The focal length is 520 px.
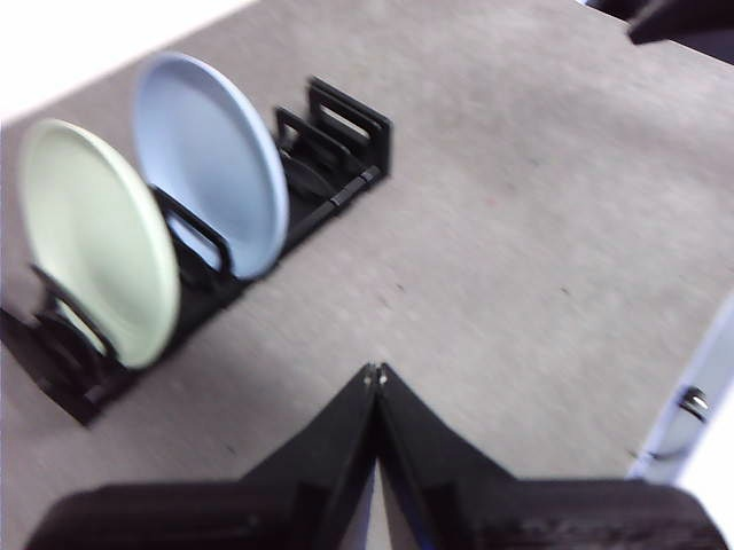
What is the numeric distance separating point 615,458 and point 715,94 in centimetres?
55.6

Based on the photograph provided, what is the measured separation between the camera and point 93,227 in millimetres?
449

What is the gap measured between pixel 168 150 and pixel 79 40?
316mm

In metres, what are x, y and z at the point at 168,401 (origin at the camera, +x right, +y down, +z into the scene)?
(-0.180, 0.109, 0.453)

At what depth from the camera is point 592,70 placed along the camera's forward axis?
2.433ft

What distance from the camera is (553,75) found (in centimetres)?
73.4

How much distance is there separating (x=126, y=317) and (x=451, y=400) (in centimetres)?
29.0

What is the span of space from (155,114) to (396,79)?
35.8cm

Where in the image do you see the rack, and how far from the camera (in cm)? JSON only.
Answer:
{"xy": [322, 172], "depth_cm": 59.1}

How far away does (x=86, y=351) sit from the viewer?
455 mm

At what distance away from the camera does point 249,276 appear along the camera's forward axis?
501 mm

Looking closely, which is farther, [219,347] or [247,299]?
[247,299]

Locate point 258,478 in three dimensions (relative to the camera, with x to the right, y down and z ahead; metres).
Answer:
(-0.018, 0.031, 0.079)

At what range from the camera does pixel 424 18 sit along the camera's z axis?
0.82m

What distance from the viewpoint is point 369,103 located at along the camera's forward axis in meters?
0.70

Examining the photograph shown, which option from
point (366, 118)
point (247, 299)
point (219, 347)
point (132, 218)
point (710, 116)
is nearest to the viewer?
point (132, 218)

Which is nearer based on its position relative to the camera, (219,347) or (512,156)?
(219,347)

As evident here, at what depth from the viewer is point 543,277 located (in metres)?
0.53
